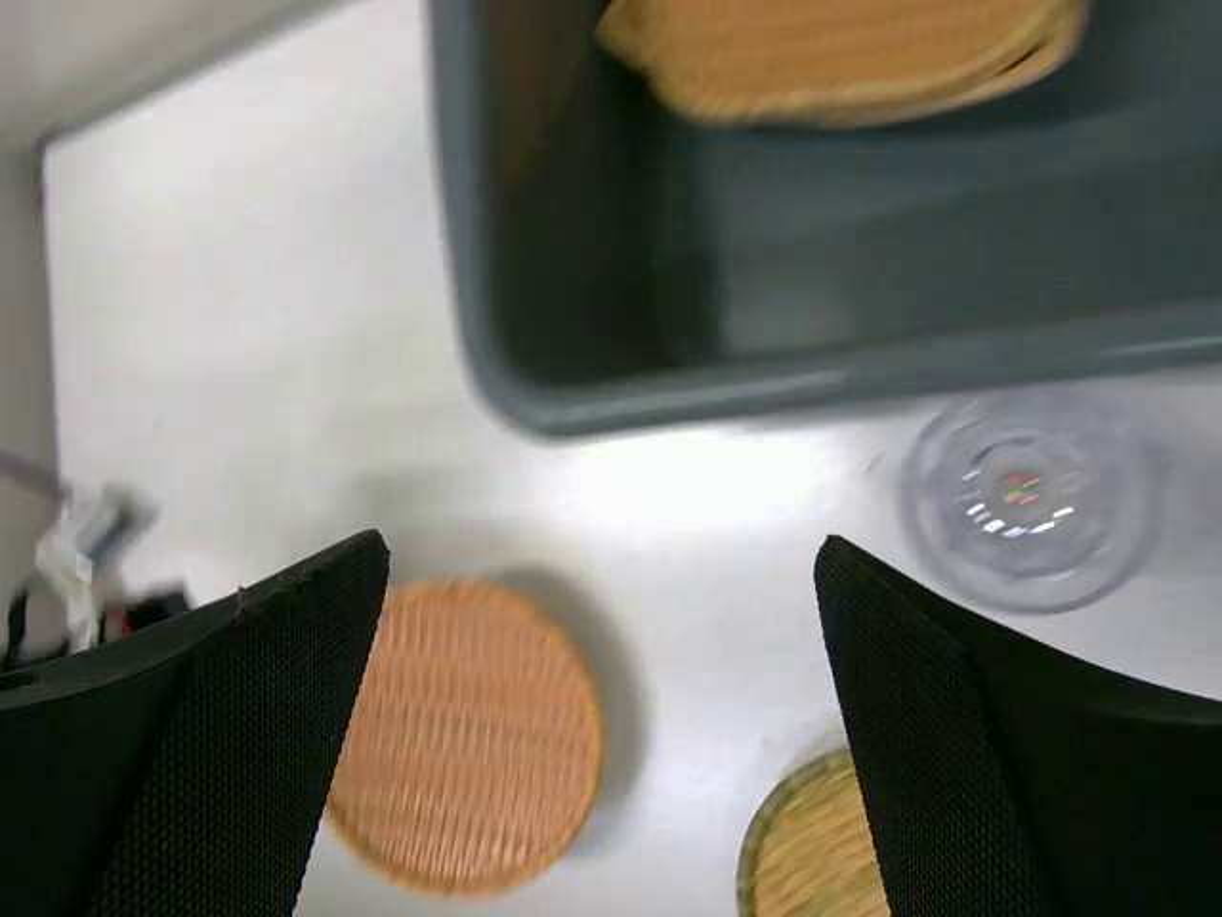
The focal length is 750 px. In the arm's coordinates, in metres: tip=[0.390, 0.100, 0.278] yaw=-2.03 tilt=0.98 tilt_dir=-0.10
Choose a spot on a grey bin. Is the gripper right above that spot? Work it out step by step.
Grey bin: at (659, 268)
Going straight down, the gripper lands at: (857, 502)
Error right in the picture ≈ -0.102 m
Error up in the picture ≈ 0.128 m
Picture right, in the arm's axes = (cos(yaw), sin(yaw)) = (cos(-2.03), sin(-2.03)) = (-0.443, -0.896)
Picture up, in the arm's axes = (-sin(yaw), cos(yaw)) = (0.896, -0.443)
Move = error right · picture right + error up · picture up = -0.102 · (-0.443, -0.896) + 0.128 · (0.896, -0.443) = (0.160, 0.035) m
New position = tip + move = (0.390, 0.100) + (0.160, 0.035) = (0.550, 0.135) m
Distance to move = √(0.160² + 0.035²) = 0.164 m
Lined up (within 0.02 m)? 0.164 ≥ 0.02, so no
